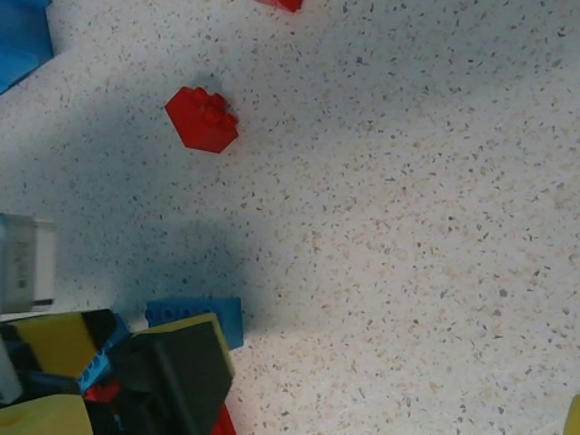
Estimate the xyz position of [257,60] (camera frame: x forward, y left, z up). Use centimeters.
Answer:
(30.2, 2.0, 9.6)

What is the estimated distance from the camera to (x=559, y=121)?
0.21 metres

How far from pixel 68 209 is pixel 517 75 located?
339mm

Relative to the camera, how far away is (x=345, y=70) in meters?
0.27

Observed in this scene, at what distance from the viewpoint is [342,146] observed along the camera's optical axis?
0.27m

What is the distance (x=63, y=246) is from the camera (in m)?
0.40

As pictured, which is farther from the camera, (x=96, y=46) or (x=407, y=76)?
(x=96, y=46)

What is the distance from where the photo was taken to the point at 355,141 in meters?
0.27

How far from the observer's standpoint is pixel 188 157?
1.082 feet

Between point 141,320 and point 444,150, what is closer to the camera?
point 444,150

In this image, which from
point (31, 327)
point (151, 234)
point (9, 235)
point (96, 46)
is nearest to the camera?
point (9, 235)

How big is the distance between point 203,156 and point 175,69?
66 mm

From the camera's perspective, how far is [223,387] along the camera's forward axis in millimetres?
240

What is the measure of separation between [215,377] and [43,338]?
117mm

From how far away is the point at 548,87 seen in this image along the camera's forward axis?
0.22 metres

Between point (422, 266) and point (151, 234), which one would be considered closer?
point (422, 266)

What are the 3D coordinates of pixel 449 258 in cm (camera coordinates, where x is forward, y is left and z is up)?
(23.8, -8.1, -2.1)

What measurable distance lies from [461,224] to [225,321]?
14.9cm

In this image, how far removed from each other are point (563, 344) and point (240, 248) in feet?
0.62

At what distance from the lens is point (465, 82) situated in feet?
0.77

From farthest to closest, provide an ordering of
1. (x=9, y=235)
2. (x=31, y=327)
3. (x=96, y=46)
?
(x=96, y=46)
(x=31, y=327)
(x=9, y=235)

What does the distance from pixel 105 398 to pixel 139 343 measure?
15.3 centimetres

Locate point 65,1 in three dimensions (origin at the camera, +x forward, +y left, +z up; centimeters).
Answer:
(39.9, 17.8, 17.1)
